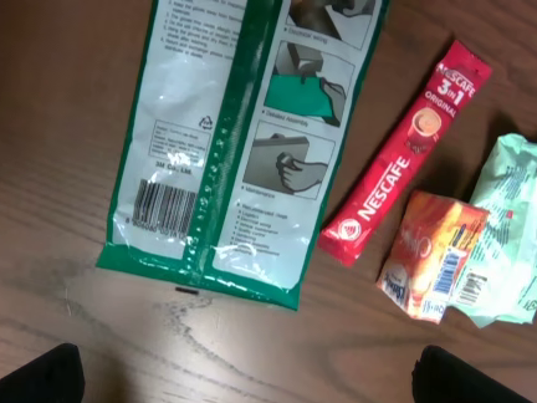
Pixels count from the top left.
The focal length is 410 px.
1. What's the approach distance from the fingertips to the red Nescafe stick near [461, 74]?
0.198 meters
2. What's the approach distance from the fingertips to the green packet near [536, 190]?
0.172 meters
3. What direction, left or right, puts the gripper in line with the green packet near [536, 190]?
right
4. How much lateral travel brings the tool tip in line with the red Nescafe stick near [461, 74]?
right: 0.136 meters
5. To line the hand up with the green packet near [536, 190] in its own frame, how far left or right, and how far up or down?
right: 0.189 meters, down: 0.022 meters
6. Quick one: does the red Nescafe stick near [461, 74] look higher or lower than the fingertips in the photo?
higher
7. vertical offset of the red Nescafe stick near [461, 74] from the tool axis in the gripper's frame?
up: 0.046 meters
